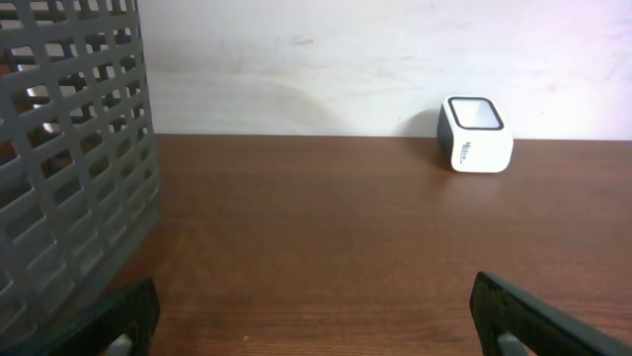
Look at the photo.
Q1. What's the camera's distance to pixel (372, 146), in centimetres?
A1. 59.1 centimetres or so.

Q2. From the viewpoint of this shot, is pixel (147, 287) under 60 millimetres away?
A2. nope

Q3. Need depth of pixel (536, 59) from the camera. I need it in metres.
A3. Roughly 0.557 metres from the viewpoint.

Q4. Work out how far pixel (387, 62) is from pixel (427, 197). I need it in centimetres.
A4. About 26.6 centimetres apart.

